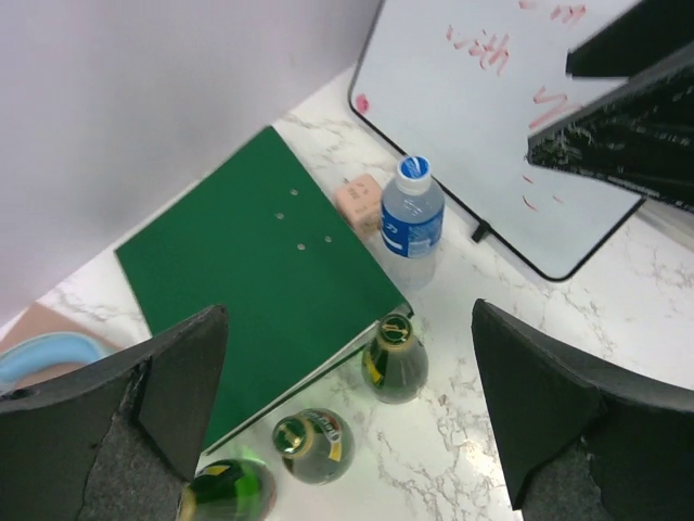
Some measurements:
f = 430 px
the green-capped bottle @ (394, 360) side relative to gripper (left/right) = right
approach-axis distance from fingertips to the bottle cap @ (413, 179) = 0.203 meters
axial distance tip to the small pink block = 0.325 meters
the bottle cap @ (413, 179) offset left or right of the gripper = right 0.054 meters
